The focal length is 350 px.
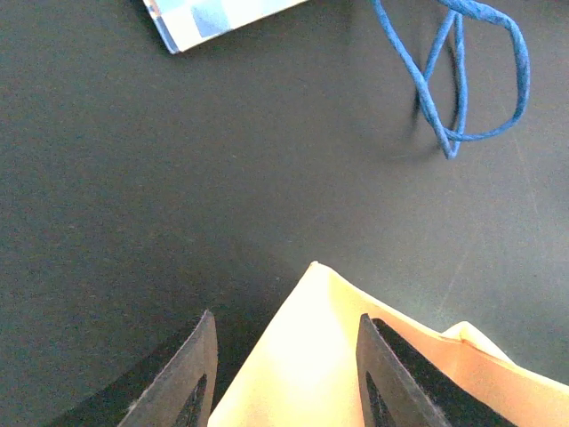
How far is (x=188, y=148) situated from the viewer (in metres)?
0.129

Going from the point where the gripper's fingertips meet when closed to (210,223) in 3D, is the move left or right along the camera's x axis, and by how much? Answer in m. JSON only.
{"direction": "left", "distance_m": 0.030}

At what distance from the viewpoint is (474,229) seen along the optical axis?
0.728 feet

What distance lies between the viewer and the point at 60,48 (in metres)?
0.108

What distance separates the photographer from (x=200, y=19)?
119 millimetres

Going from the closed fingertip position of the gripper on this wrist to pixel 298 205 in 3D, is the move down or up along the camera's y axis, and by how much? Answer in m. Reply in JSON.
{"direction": "up", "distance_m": 0.038}

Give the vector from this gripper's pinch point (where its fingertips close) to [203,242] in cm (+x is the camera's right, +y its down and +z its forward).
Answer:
(-3.2, -2.3, 3.7)

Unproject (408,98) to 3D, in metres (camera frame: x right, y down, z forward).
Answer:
(0.066, -0.063, 0.187)

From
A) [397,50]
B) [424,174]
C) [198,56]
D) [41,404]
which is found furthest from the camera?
[424,174]

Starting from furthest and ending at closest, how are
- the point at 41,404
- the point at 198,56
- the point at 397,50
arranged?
1. the point at 397,50
2. the point at 198,56
3. the point at 41,404

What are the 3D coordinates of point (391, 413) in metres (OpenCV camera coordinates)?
(0.021, 0.039, 0.068)

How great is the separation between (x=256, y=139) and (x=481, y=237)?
16.9 centimetres

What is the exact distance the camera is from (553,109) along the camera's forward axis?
0.887 feet

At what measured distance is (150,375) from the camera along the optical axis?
0.060 meters

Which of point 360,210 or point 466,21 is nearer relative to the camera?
point 360,210

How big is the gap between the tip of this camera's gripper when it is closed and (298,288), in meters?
0.058

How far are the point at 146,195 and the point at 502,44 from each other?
0.817ft

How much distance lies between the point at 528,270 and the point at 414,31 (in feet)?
0.636

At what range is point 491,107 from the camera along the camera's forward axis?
0.227 m

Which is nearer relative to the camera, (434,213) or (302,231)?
(302,231)

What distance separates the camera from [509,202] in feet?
0.795

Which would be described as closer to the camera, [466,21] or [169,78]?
[169,78]

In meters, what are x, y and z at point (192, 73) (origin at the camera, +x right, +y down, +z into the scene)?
(-0.035, -0.053, 0.129)

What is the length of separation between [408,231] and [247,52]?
0.122 m

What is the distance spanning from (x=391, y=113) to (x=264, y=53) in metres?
0.076

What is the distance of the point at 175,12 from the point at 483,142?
198mm

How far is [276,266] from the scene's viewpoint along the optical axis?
5.88 inches
